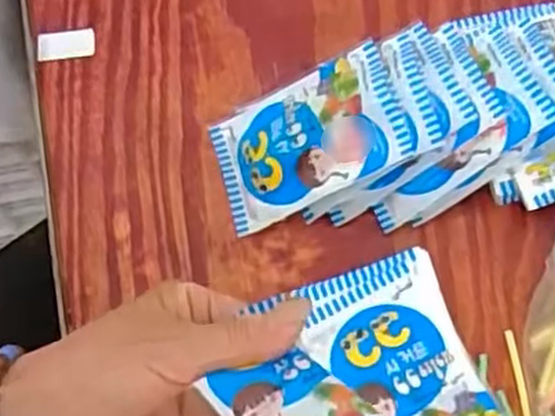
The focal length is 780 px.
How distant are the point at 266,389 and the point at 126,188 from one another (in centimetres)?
16.5

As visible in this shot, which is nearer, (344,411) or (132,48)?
(344,411)

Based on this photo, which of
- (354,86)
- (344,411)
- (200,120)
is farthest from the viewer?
(200,120)

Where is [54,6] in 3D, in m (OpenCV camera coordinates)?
(-0.131, -0.119, 0.465)

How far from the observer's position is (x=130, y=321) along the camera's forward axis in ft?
1.071

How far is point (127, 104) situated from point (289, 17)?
4.29 inches

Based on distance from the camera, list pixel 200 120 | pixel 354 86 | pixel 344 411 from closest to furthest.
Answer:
pixel 344 411 → pixel 354 86 → pixel 200 120

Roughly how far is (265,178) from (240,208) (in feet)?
0.074

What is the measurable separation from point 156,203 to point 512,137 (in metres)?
0.188

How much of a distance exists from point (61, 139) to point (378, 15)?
19.3cm

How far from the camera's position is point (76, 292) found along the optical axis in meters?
0.406

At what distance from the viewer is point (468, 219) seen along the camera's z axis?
0.408m

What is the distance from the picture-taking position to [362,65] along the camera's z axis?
1.282 feet

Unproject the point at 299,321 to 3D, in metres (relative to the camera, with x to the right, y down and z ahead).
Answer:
(0.009, 0.045, 0.309)

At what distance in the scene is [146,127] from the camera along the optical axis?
43.7 centimetres

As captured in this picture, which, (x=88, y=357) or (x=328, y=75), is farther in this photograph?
(x=328, y=75)

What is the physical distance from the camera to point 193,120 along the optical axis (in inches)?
17.21

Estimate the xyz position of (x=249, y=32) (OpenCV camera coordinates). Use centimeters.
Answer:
(-1.6, -10.4, 46.5)

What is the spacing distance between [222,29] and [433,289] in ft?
0.640

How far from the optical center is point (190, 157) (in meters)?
0.430

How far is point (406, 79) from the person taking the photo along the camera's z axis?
15.47 inches

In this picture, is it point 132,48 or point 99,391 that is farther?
point 132,48

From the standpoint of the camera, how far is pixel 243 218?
416 mm
